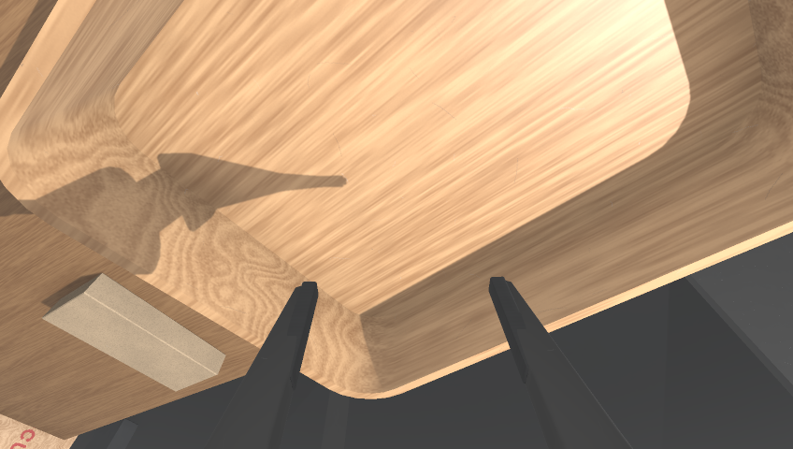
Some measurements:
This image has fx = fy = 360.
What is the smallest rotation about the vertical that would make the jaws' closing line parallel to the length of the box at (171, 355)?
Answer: 59 deg
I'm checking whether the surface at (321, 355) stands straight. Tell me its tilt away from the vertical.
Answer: 0 deg
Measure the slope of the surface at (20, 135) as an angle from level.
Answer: 90 deg
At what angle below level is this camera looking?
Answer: 54 deg
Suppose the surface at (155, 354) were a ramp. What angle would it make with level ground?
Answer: 0 deg
